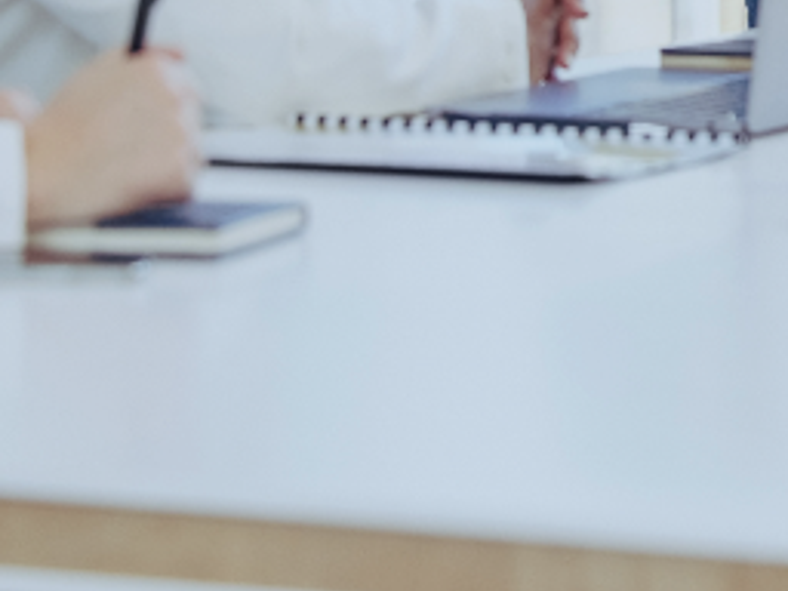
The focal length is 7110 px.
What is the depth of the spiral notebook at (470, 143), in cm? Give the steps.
Endpoints: (205, 136), (724, 156)
True span ≈ 32.3 cm
Apparent span = √((724 - 205)² + (156 - 136)²) = 519 px
Depth = focal length · true span / apparent span = 7110 · 32.3 / 519 = 442.5 cm
